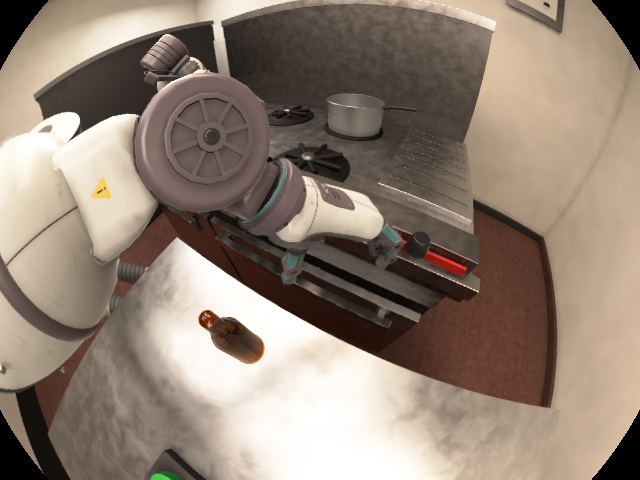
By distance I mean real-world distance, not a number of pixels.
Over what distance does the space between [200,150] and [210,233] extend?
1.02 metres

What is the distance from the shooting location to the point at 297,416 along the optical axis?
1.029 feet

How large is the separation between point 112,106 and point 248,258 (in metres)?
1.85

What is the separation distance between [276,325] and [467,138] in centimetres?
214.8

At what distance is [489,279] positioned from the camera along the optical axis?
1397 millimetres

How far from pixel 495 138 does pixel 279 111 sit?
6.070 ft

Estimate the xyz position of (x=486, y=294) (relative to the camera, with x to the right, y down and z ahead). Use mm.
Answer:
(1296, 424, 1318)

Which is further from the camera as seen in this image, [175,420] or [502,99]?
[502,99]

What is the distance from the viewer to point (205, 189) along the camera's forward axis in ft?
0.33

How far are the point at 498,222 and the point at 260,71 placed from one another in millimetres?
2635

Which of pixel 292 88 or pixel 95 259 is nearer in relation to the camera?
pixel 95 259

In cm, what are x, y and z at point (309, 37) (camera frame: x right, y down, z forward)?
(-6.1, -118.1, 88.5)

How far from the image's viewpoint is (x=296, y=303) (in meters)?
1.04

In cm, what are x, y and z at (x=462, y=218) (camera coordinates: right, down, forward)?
(44.4, -6.7, 57.9)

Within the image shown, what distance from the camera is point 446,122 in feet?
3.00

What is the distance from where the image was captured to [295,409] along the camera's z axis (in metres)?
0.32

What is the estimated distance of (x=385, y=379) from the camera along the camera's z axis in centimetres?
35.6

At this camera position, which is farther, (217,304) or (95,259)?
(217,304)

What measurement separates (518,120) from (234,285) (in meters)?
2.32

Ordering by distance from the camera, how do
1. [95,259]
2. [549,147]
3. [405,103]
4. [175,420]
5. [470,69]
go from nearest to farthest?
[95,259] < [175,420] < [470,69] < [405,103] < [549,147]

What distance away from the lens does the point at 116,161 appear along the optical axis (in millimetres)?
66

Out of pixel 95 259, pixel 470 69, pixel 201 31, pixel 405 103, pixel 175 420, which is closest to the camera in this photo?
pixel 95 259

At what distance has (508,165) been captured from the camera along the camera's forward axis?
1.45 metres
